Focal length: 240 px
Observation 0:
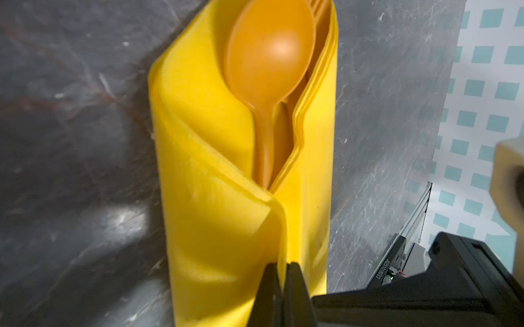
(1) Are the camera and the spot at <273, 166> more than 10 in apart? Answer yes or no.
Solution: no
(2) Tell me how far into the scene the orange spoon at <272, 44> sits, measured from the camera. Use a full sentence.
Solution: The image puts the orange spoon at <272, 44> at a depth of 3.4 in.
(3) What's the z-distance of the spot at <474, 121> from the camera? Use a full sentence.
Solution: In camera coordinates, the spot at <474, 121> has a depth of 18.0 in.
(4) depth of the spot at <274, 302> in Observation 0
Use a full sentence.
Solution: The z-distance from the camera to the spot at <274, 302> in Observation 0 is 3.0 in.
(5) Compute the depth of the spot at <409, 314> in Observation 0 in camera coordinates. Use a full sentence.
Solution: Seen from the camera, the spot at <409, 314> in Observation 0 lies at a depth of 4.2 in.
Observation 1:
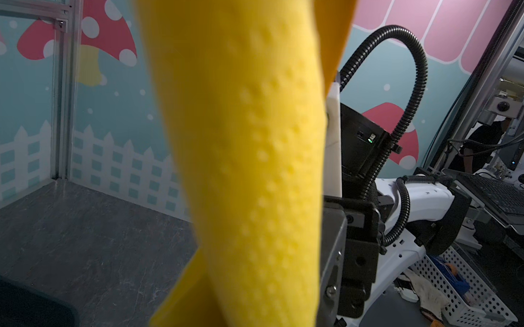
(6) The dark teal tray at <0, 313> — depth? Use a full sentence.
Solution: In this image, the depth of the dark teal tray at <0, 313> is roughly 17.6 in.
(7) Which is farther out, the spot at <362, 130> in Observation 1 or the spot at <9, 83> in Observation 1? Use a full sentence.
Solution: Measured from the camera, the farther of the spot at <362, 130> in Observation 1 and the spot at <9, 83> in Observation 1 is the spot at <9, 83> in Observation 1.
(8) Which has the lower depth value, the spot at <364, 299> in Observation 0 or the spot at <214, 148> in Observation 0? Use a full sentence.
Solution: Comparing how far the spot at <364, 299> in Observation 0 and the spot at <214, 148> in Observation 0 are from the camera, the nearer is the spot at <214, 148> in Observation 0.
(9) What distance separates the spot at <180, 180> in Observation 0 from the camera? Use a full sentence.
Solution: The spot at <180, 180> in Observation 0 sits 3.3 in from the camera.
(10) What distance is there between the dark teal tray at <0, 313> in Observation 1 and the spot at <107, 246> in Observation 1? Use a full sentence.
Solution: Going straight from the dark teal tray at <0, 313> in Observation 1 to the spot at <107, 246> in Observation 1 covers 7.2 in.
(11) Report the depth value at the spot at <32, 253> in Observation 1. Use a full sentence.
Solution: Seen from the camera, the spot at <32, 253> in Observation 1 lies at a depth of 21.7 in.
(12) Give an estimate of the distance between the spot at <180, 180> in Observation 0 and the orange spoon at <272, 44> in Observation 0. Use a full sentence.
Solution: The estimated distance from the orange spoon at <272, 44> in Observation 0 to the spot at <180, 180> in Observation 0 is 2.2 in.
